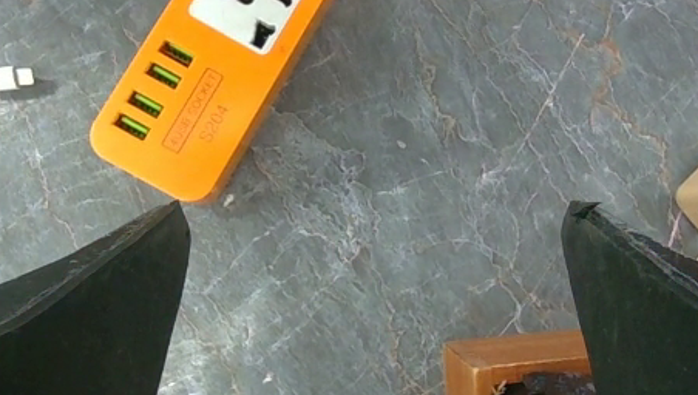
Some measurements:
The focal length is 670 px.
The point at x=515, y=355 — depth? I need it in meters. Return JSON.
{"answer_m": 0.243}

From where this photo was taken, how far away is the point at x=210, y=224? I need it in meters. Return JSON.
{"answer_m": 0.274}

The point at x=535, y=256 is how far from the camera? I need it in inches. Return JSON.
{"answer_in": 11.2}

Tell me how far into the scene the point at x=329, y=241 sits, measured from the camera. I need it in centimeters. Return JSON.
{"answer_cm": 27.8}

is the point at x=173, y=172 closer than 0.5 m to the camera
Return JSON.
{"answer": true}

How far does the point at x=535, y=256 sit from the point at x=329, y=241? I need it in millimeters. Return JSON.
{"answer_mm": 88}

